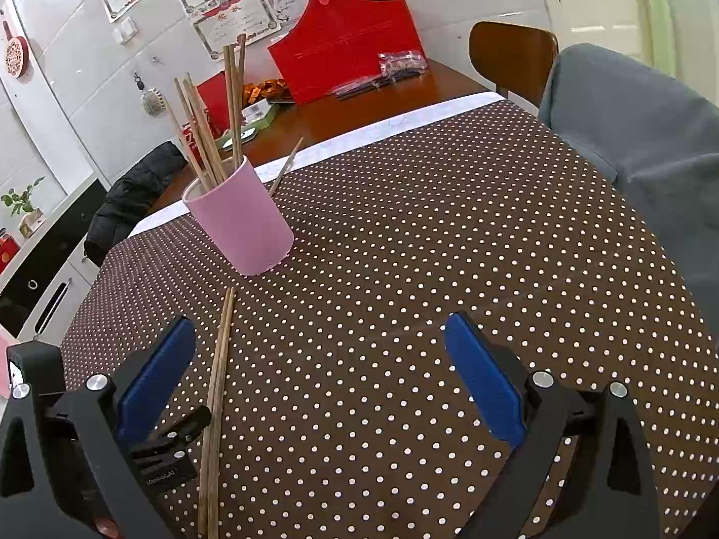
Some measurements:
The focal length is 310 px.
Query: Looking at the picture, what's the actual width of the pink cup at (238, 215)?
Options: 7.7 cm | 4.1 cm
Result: 7.7 cm
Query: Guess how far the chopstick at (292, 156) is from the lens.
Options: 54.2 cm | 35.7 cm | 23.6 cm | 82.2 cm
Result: 54.2 cm
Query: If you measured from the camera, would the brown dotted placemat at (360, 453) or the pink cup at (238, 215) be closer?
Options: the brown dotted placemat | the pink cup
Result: the brown dotted placemat
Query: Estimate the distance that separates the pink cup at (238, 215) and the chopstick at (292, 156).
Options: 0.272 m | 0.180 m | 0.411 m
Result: 0.272 m
